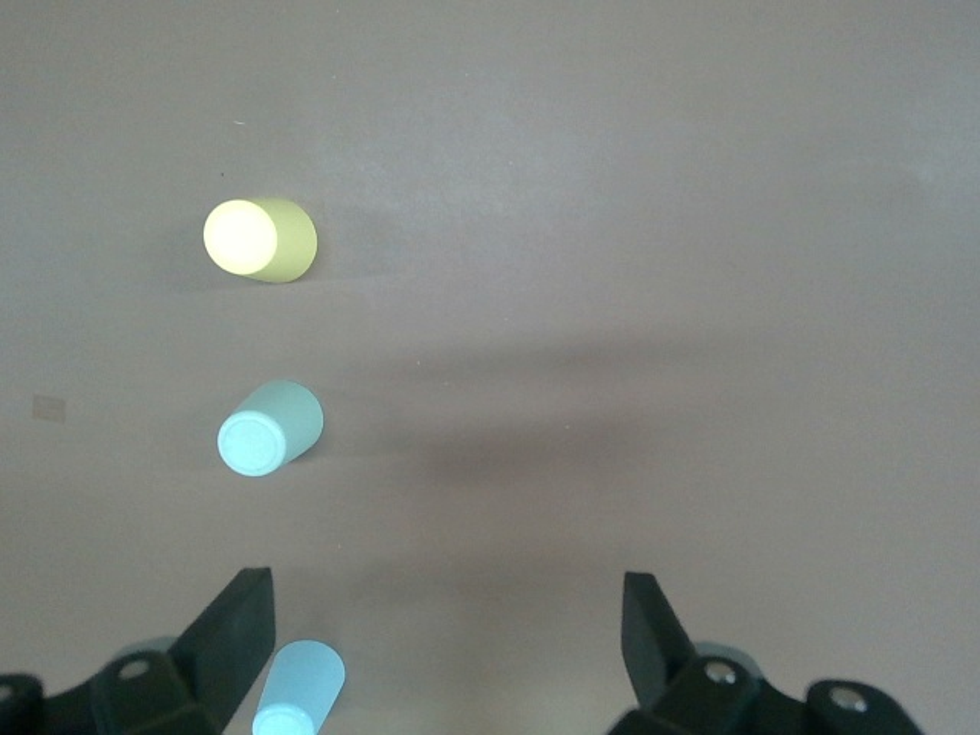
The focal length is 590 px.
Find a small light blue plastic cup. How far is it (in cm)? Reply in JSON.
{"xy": [299, 689], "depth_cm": 55.2}
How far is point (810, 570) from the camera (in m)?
0.602
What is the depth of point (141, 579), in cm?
59.2
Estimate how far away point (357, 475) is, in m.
0.576
